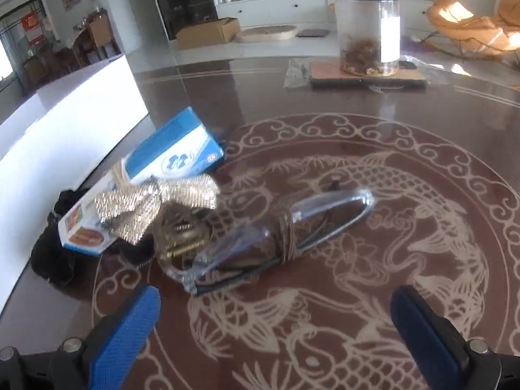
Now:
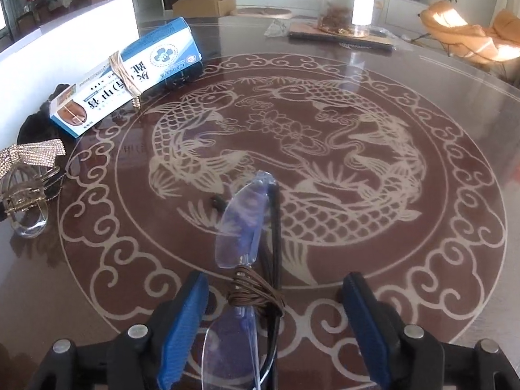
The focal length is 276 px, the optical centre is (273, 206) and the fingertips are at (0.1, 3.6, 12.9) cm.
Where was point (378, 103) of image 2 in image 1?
[431, 182]
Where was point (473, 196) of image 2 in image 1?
out of view
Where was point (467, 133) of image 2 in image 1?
out of view
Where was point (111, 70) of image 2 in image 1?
[118, 189]
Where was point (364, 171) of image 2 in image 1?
[428, 299]
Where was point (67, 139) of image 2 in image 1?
[86, 260]
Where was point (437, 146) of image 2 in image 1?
[497, 233]
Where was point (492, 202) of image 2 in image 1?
out of view
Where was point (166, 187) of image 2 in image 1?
[213, 344]
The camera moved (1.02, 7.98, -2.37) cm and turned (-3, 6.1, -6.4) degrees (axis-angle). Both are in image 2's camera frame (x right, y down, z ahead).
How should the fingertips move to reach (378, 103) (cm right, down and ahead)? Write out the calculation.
In image 1: (431, 182)
Lens distortion: too large to triangulate
Depth by eye ≈ 23.2 cm
Right of the camera ≈ 9.9 cm
Down from the camera ≈ -9.7 cm
Offset = (right, down, depth) − fingertips = (9.9, -9.7, 23.2) − (0.1, 3.6, 12.9) = (9.8, -13.3, 10.3) cm
Between the fingers? no
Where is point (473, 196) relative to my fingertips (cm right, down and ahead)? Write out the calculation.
In image 1: out of view, so can't triangulate
Depth by eye ≈ 16.3 cm
Right of the camera ≈ 14.6 cm
Down from the camera ≈ -0.8 cm
Offset = (right, down, depth) − fingertips = (14.6, -0.8, 16.3) − (0.1, 3.6, 12.9) = (14.5, -4.4, 3.4) cm
Between the fingers? no
